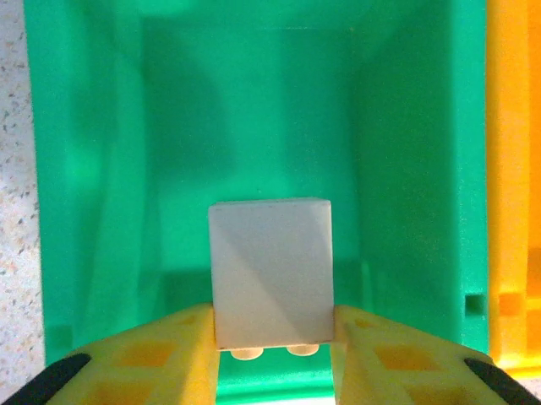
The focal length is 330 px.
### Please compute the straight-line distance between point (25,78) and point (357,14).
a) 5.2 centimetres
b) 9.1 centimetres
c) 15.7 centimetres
c

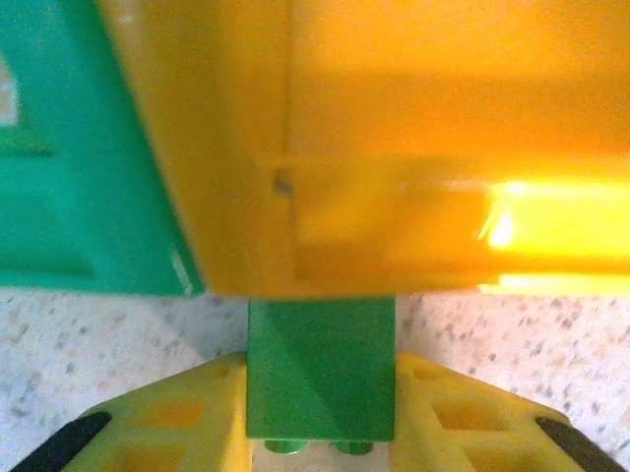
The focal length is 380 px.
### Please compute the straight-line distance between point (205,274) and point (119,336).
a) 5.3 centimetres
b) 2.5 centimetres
a

